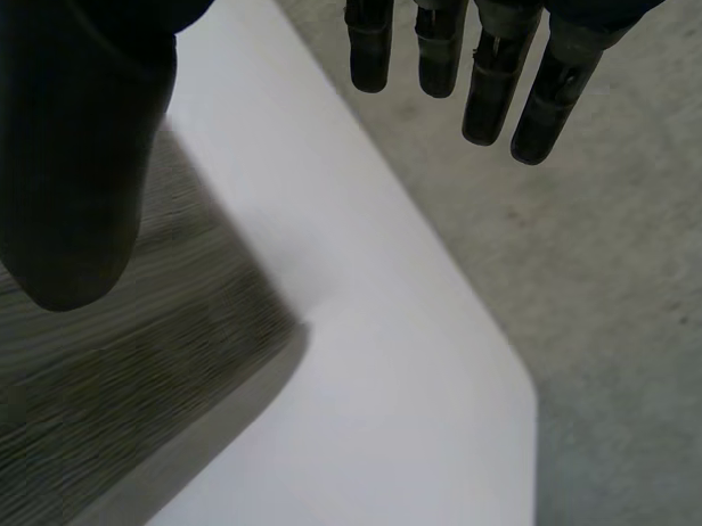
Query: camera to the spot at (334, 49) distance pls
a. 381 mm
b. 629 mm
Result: b.
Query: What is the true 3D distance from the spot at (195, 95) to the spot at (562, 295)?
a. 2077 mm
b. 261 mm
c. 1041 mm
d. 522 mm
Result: d.
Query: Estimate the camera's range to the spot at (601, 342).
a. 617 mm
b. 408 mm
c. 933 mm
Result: a.
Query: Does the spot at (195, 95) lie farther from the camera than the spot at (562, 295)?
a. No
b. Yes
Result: a.
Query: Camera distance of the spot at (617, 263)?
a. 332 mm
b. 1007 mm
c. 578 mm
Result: c.
